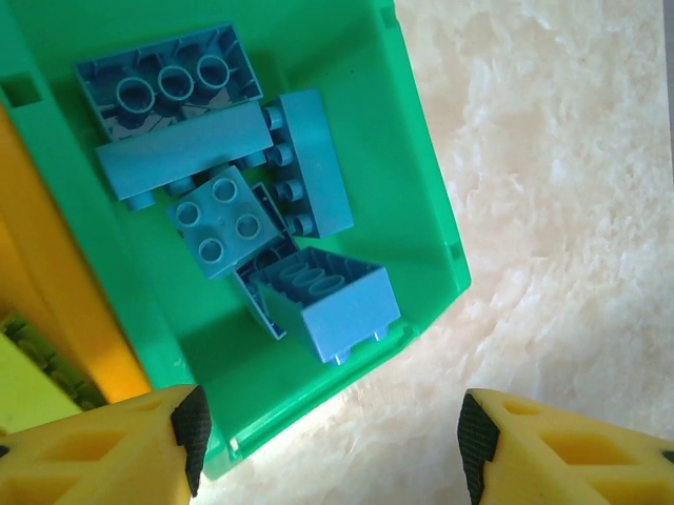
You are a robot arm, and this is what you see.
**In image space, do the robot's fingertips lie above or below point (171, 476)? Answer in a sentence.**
In the picture, the robot's fingertips are above point (171, 476).

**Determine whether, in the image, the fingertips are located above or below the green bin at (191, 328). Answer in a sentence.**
The fingertips appear below the green bin at (191, 328) in the image.

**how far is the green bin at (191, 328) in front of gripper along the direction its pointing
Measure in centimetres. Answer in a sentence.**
The along-axis distance from the fingertips to the green bin at (191, 328) works out to 8.5 cm.

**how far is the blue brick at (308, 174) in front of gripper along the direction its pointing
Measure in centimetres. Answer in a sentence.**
The along-axis distance from the fingertips to the blue brick at (308, 174) works out to 10.8 cm.

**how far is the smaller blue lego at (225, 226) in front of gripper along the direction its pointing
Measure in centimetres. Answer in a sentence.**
The along-axis distance from the fingertips to the smaller blue lego at (225, 226) works out to 7.2 cm.

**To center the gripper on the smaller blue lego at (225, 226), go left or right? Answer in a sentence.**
With the gripper as reference, the smaller blue lego at (225, 226) sits to the left.

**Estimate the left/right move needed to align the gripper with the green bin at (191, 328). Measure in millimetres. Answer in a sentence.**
The sideways correction needed to align the end effector with the green bin at (191, 328) is 65 mm left.

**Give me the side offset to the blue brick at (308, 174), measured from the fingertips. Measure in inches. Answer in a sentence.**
The horizontal offset in the image from the tool tip to the blue brick at (308, 174) is 0.4 in left.

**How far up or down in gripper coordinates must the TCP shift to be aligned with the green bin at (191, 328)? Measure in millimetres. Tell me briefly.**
Shift 41 mm down.

